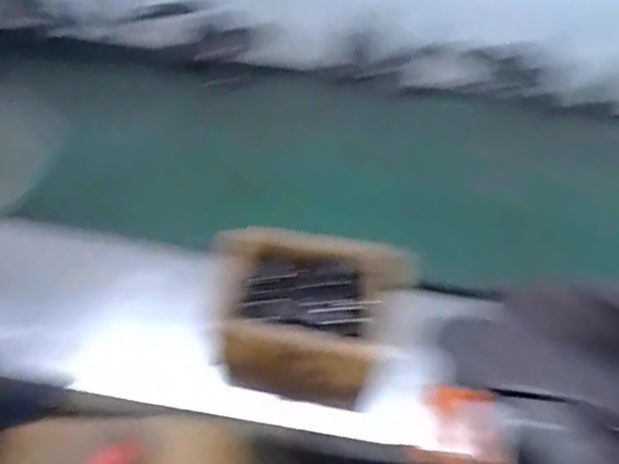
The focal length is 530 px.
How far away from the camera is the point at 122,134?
2.937 ft

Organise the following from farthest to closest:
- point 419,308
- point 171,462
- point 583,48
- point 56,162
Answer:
point 583,48 → point 56,162 → point 419,308 → point 171,462

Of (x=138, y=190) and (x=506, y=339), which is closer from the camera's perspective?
(x=506, y=339)

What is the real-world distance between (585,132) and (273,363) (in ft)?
2.912

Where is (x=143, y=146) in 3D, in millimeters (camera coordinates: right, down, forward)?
(-309, -158, 961)

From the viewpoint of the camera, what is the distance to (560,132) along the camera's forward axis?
43.14 inches

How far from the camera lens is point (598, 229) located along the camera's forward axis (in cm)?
109.4

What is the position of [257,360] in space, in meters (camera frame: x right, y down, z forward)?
(-0.051, 0.125, 0.512)

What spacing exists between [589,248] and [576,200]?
0.328ft

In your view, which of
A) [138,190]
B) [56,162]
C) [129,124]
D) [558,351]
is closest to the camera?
[558,351]

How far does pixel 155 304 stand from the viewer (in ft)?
2.629

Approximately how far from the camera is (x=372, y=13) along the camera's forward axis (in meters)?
1.317

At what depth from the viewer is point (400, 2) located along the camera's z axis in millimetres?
1382

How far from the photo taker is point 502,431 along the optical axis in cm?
49.8

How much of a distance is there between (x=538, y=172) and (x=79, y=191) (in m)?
0.875

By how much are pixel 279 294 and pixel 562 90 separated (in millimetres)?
843

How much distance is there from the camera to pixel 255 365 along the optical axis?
20.37 inches

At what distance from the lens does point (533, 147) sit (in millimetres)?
1089

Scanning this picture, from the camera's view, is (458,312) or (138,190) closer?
(458,312)

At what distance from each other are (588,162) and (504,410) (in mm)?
760

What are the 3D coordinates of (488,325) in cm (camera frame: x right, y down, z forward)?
(23.0, 12.0, 69.9)

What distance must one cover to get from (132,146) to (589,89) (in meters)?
0.910

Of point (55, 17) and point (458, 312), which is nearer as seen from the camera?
point (458, 312)
